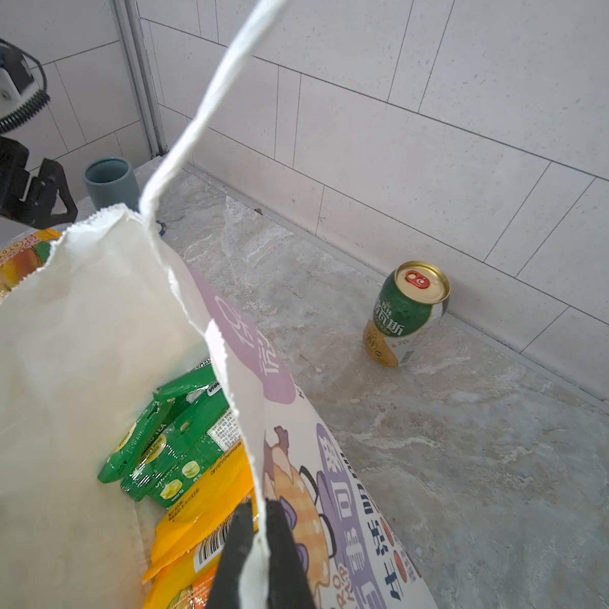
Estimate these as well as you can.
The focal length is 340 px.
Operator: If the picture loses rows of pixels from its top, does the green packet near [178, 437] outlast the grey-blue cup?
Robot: Yes.
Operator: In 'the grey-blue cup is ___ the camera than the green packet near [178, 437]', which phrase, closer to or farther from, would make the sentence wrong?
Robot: Closer to.
